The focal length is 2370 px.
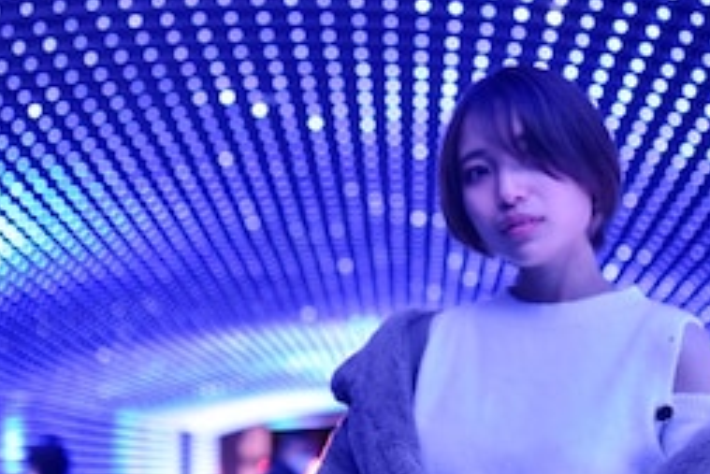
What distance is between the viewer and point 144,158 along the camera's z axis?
58.8 ft

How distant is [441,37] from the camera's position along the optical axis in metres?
14.5

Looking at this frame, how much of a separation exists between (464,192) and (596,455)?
396 mm

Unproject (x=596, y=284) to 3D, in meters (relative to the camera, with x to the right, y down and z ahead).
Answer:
(0.30, 0.06, 2.93)

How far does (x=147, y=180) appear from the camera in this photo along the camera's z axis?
18.9 m

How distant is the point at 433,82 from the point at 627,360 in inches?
508

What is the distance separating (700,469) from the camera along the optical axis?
2615mm

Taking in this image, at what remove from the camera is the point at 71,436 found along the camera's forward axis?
32.1 meters

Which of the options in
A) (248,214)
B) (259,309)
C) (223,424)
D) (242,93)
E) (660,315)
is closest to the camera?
(660,315)

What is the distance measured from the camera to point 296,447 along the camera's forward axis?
17136mm

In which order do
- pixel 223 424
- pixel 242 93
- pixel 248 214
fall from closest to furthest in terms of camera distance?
pixel 242 93 < pixel 248 214 < pixel 223 424

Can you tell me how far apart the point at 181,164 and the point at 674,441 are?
15838mm

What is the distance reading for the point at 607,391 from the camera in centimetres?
278

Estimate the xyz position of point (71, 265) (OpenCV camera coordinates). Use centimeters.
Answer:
(-261, 26, 2191)

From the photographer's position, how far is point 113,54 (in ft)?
48.0

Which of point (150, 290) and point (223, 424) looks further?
point (223, 424)

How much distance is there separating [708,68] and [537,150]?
1091 centimetres

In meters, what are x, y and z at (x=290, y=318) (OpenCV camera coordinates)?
(-0.84, 1.06, 30.72)

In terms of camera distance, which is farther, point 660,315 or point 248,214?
point 248,214

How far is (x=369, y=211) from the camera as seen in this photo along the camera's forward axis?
21224 millimetres

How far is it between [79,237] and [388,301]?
29.3ft

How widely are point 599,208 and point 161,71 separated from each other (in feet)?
40.8

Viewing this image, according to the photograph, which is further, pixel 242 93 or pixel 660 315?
pixel 242 93
